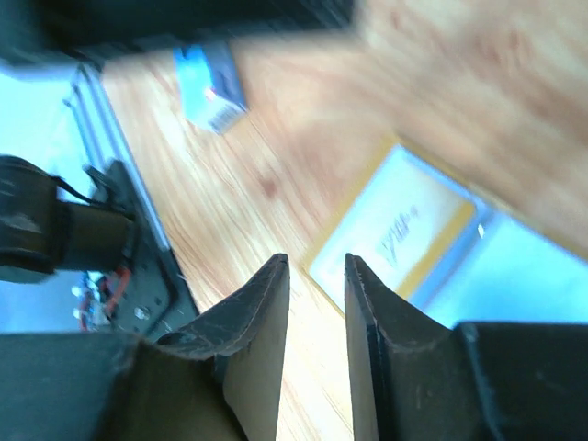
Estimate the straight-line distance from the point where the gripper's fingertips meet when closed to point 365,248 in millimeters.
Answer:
83

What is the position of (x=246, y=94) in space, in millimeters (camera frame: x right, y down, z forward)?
(-38, -104, 327)

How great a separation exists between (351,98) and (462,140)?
0.270 feet

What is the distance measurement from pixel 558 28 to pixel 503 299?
0.135 m

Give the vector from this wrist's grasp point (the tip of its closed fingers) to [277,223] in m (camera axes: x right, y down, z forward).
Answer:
(-0.014, -0.015, 0.134)

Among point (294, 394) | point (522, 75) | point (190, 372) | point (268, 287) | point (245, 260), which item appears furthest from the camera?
point (245, 260)

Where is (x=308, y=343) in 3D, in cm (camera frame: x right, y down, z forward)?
(1.0, 7.8, 25.0)

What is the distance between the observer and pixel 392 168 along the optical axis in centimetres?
21.9

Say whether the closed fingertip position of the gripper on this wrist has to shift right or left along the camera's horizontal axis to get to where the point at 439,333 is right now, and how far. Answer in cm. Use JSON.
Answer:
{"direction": "right", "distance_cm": 2.6}

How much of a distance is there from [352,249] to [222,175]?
0.487 feet

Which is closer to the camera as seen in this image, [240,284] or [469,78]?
[469,78]

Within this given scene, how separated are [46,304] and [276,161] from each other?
39.9 centimetres

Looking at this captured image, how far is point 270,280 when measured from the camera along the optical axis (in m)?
0.115

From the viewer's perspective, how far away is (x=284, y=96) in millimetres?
299

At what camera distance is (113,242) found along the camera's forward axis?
1.208 feet

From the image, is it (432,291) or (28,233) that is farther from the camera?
(28,233)

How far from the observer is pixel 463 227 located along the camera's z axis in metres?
0.189

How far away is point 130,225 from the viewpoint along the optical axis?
0.385 meters

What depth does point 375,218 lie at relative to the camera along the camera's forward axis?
222mm

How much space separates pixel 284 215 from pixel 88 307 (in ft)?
0.886

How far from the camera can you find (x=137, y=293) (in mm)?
367

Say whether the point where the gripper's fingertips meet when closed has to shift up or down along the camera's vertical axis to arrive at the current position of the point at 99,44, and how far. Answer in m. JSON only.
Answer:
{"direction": "up", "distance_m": 0.058}

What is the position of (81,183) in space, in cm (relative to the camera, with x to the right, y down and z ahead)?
(-26.8, -4.7, 51.2)

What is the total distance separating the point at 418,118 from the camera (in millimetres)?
224

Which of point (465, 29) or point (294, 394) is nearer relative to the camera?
point (465, 29)

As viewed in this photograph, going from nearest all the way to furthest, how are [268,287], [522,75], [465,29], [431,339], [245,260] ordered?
[431,339]
[268,287]
[522,75]
[465,29]
[245,260]

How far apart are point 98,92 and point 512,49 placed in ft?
1.628
